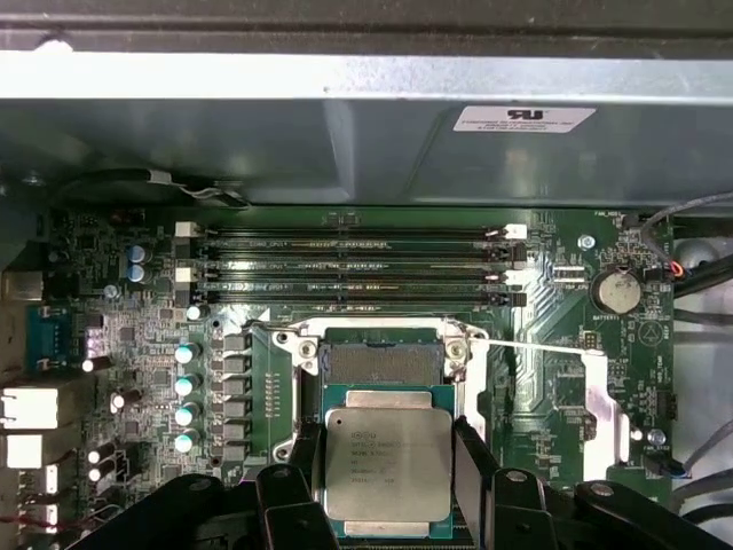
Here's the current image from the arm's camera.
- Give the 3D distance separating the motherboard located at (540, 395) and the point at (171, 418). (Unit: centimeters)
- 17.9 cm
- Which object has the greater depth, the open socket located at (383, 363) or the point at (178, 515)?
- the open socket located at (383, 363)
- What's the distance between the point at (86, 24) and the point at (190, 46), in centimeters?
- 1.6 cm
